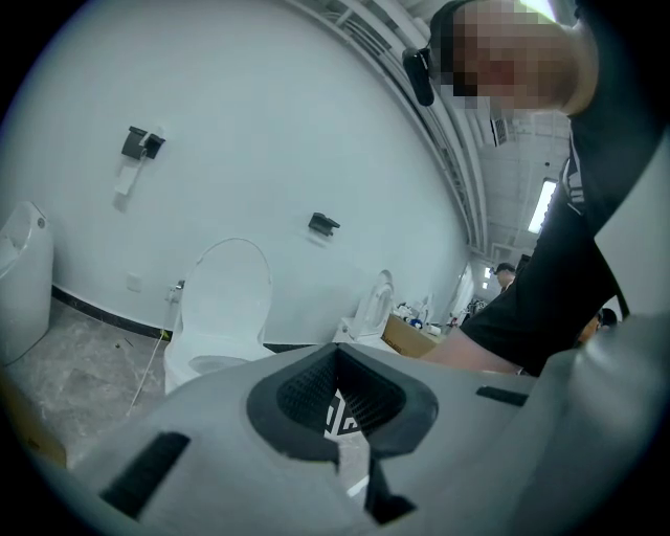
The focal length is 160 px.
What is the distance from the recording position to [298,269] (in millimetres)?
1060

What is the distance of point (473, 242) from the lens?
3.009 metres

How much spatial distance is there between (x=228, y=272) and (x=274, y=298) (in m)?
0.504

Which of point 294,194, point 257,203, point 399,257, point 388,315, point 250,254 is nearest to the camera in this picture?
point 250,254

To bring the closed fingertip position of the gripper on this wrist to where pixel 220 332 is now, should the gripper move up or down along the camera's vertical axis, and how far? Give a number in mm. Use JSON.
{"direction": "down", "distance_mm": 217}

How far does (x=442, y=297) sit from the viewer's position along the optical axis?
10.253 feet

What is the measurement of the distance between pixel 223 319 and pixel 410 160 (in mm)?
1970

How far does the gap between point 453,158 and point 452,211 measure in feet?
3.394

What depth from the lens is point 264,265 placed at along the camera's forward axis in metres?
0.641

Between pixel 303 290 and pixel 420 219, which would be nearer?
pixel 303 290

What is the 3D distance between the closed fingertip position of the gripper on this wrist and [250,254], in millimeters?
621

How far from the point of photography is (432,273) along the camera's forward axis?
93.70 inches

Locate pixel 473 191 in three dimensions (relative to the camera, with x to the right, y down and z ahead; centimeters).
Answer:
(195.0, -107.3, 169.3)

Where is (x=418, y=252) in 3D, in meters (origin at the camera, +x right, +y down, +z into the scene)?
(1.053, -0.176, 1.891)

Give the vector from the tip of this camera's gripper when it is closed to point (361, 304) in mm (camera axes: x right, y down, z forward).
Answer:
(170, 209, 965)

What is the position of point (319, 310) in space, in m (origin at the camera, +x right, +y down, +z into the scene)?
(-0.135, 0.363, 1.272)

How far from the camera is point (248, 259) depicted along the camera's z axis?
1.974ft

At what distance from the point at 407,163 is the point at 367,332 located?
1626 mm

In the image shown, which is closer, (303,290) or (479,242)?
(303,290)

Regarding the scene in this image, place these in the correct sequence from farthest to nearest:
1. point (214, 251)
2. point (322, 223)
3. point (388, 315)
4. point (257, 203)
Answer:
point (388, 315), point (322, 223), point (257, 203), point (214, 251)

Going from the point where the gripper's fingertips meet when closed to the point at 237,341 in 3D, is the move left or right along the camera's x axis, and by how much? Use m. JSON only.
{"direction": "left", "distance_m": 0.419}

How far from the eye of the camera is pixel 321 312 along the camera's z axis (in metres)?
1.290

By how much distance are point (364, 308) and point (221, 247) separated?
897 millimetres

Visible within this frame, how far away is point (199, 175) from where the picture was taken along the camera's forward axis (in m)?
0.581

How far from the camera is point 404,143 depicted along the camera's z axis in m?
1.254

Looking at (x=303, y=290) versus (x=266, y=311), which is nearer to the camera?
(x=266, y=311)

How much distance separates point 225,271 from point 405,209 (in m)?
1.626
